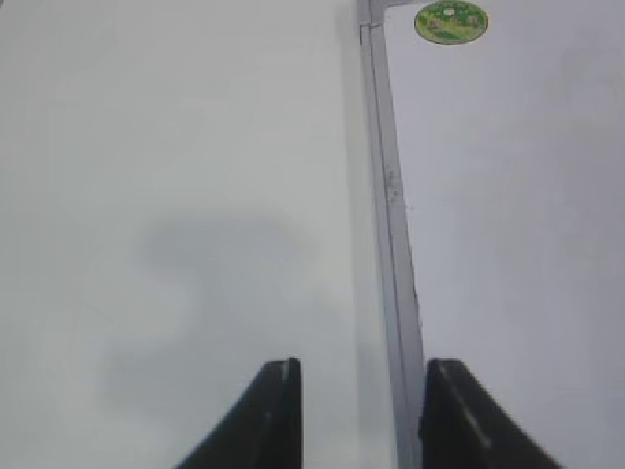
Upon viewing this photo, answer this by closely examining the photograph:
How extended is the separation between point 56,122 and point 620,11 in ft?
1.315

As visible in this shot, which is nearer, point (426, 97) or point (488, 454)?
point (488, 454)

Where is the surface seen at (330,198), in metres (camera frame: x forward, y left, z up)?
(0.402, -0.011, 0.021)

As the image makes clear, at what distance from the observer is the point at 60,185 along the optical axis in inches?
17.04

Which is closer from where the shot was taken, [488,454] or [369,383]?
[488,454]

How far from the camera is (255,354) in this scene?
1.134 feet

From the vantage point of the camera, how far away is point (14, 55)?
52.0 centimetres

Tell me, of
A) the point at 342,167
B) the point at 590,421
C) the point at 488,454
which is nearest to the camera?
the point at 488,454

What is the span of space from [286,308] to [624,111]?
0.245 meters

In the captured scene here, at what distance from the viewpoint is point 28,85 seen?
497mm

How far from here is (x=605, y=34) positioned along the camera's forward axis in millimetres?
458

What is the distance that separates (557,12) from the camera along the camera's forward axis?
1.567ft

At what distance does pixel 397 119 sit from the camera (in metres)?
0.432

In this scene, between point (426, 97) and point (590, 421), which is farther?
point (426, 97)

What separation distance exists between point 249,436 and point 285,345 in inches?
10.20

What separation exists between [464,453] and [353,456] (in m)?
0.235

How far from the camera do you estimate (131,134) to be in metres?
0.453

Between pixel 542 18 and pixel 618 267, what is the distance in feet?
0.704

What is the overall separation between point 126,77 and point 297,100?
0.421 feet

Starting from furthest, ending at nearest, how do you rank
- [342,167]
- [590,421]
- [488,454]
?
[342,167] > [590,421] > [488,454]

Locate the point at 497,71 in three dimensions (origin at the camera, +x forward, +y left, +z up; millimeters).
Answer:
(448, -125, 110)

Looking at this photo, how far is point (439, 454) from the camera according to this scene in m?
0.101

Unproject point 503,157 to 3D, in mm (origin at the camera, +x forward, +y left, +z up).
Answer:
(403, -116, 47)
